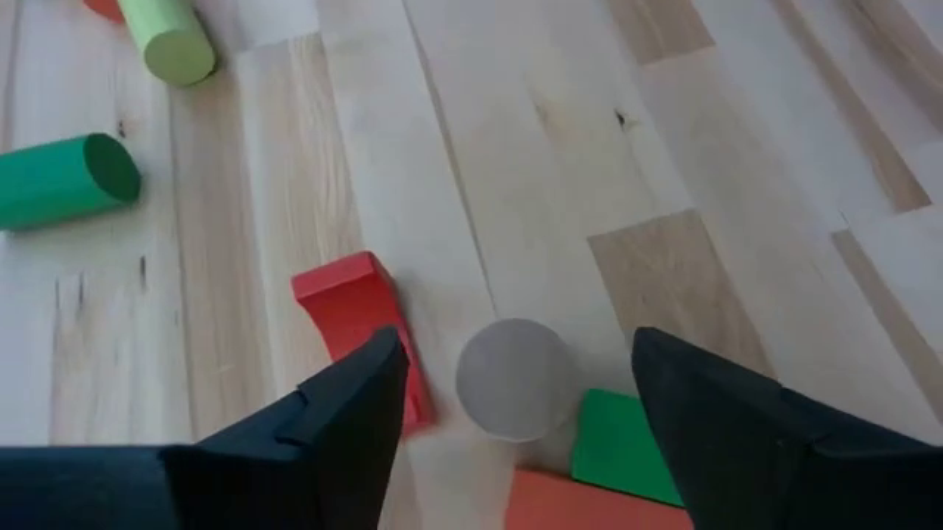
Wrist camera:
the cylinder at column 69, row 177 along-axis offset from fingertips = 0.090 m
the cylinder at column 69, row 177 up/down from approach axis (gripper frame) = 0.026 m up
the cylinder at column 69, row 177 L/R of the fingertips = left
